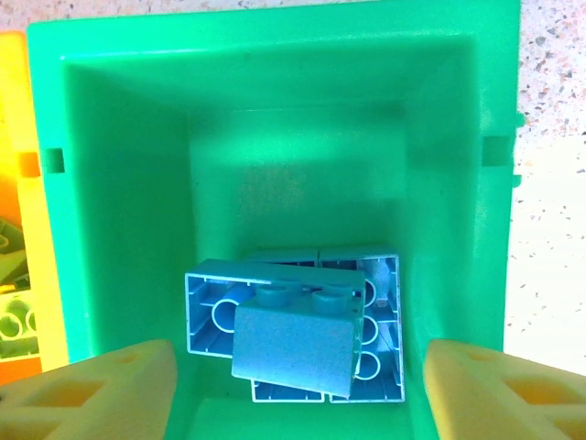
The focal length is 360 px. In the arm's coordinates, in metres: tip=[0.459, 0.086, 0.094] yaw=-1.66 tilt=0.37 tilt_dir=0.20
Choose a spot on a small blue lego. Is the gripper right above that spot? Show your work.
Small blue lego: at (295, 346)
Going straight down, the gripper lands at: (304, 335)
Gap right in the picture ≈ -0.003 m
Gap up in the picture ≈ -0.004 m
Picture right, in the arm's axes = (cos(yaw), sin(yaw)) = (cos(-1.66), sin(-1.66)) = (-0.089, -0.996)
Picture up, in the arm's axes = (-sin(yaw), cos(yaw)) = (0.996, -0.089)
Move = gap right × picture right + gap up × picture up = -0.003 × (-0.089, -0.996) + (-0.004) × (0.996, -0.089) = (-0.004, 0.003) m
Target = tip + move = (0.459, 0.086) + (-0.004, 0.003) = (0.455, 0.089) m
Length of the move = √((-0.004)² + 0.003²) = 0.005 m
Lined up (within 0.02 m)? 0.005 < 0.02, so yes
